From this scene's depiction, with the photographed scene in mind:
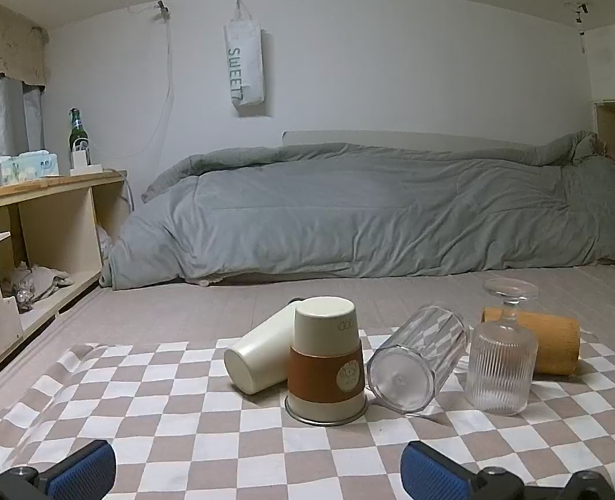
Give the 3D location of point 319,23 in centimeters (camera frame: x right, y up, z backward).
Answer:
(6.6, 84.3, -144.0)

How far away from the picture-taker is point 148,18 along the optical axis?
1.36 meters

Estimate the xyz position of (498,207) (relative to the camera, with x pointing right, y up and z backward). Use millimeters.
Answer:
(608, 159, -1287)

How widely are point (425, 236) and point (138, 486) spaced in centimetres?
105.2

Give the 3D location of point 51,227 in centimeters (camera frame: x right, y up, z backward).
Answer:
(-74.8, 9.8, -112.5)

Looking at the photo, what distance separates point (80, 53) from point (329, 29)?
0.91 m

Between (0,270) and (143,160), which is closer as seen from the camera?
(0,270)

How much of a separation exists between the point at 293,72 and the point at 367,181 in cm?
51.3

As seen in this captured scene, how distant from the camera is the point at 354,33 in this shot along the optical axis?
146.2 centimetres

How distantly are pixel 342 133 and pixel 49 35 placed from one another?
1190mm

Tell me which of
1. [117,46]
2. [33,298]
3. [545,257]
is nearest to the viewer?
[33,298]

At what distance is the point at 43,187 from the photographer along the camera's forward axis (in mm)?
830

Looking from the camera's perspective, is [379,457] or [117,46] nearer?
[379,457]

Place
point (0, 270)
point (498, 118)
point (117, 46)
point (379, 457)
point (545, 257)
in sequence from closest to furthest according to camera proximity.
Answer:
point (379, 457) < point (0, 270) < point (545, 257) < point (117, 46) < point (498, 118)

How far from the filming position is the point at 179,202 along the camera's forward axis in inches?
46.22

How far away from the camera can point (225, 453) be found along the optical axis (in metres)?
0.34

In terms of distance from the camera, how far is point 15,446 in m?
0.36

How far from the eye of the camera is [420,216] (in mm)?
1228

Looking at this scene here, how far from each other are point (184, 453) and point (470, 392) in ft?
0.94

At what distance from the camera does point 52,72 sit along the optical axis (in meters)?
1.35

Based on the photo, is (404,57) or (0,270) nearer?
(0,270)

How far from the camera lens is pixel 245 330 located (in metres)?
0.80

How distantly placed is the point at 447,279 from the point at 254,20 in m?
1.10
